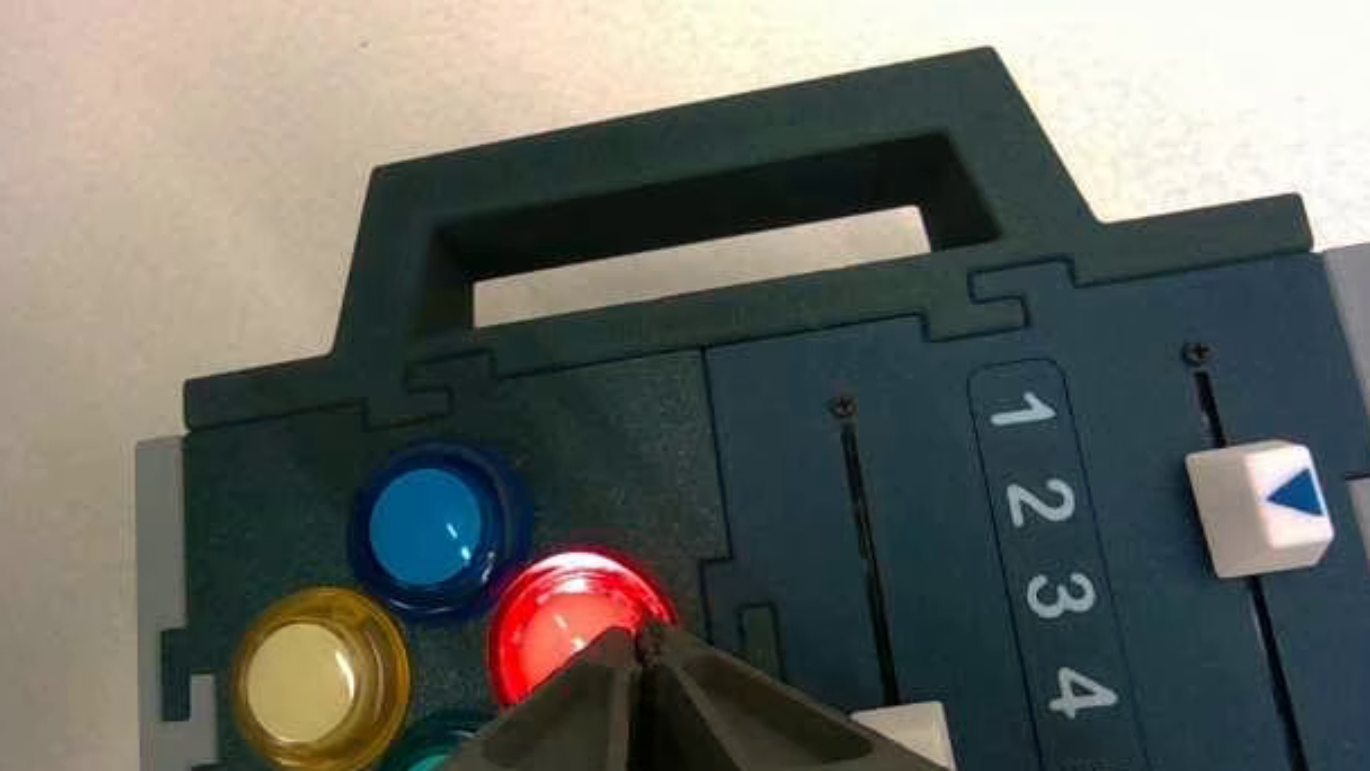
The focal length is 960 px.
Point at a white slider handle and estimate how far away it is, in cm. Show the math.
Location: (1260, 503)
Opposite edges: (1244, 444), (1278, 570)
Size in pixels = √((1278 - 1244)² + (570 - 444)²) = 131 px
Actual size ≈ 1.9 cm
Distance = focal length · actual size / size in pixels = 960 · 1.9 / 131 = 13.9 cm
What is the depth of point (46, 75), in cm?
31.2
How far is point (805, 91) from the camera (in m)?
0.171
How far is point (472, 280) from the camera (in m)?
0.195
